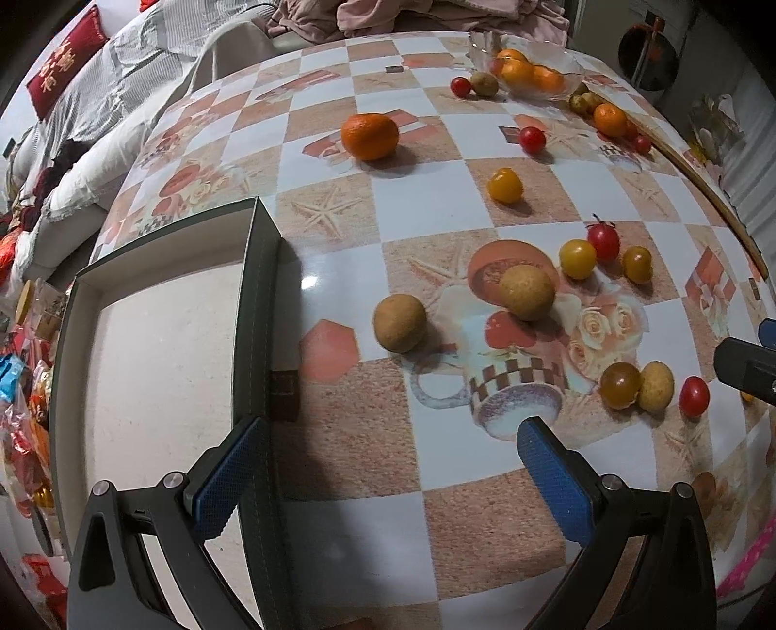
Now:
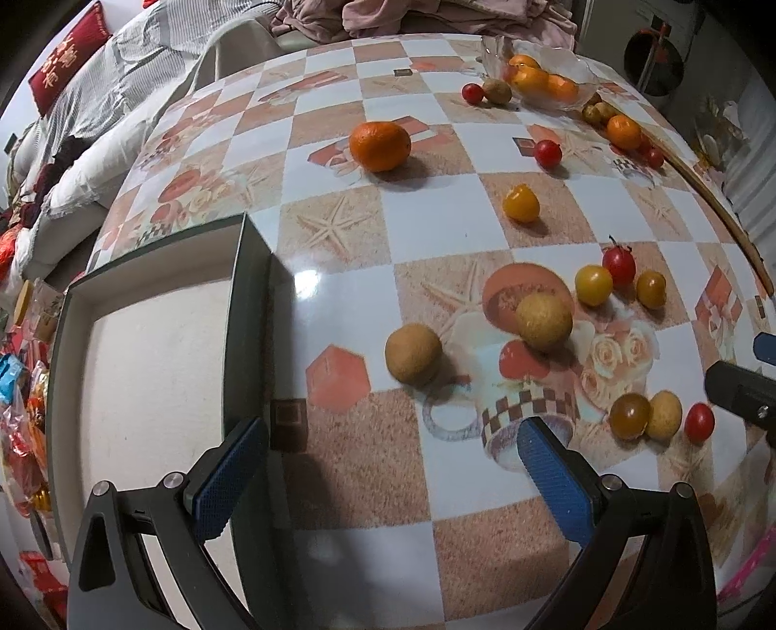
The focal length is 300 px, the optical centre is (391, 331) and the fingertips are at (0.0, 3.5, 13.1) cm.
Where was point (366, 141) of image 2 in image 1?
[356, 131]
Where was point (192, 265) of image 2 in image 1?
[196, 251]
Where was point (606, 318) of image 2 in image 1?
[592, 291]
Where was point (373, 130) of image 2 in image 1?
[362, 121]
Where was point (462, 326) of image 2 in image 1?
[448, 299]
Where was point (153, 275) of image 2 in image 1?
[160, 261]
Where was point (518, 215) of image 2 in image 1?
[502, 196]
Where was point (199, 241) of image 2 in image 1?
[206, 226]
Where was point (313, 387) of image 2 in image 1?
[305, 359]
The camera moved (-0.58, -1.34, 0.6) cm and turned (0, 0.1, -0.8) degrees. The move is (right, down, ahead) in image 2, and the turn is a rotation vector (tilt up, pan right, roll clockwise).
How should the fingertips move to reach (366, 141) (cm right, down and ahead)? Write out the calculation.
In image 1: (356, 131)
Lens distortion: too large to triangulate
Depth by eye ≈ 15.4 cm
Right of the camera ≈ -1.5 cm
Down from the camera ≈ -11.5 cm
From the fingertips = (right, down, depth) - fingertips = (-1.5, -11.5, 15.4) - (0.0, 3.5, 13.1) = (-1.5, -15.0, 2.3) cm
Would closing now pinch that exact spot? no
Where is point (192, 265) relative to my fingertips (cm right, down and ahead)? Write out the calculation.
In image 1: (196, 251)
Lens distortion: too large to triangulate
Depth by eye ≈ 16.1 cm
Right of the camera ≈ -12.9 cm
Down from the camera ≈ -4.3 cm
From the fingertips = (right, down, depth) - fingertips = (-12.9, -4.3, 16.1) - (0.0, 3.5, 13.1) = (-12.9, -7.8, 3.0) cm
Would closing now pinch that exact spot? no
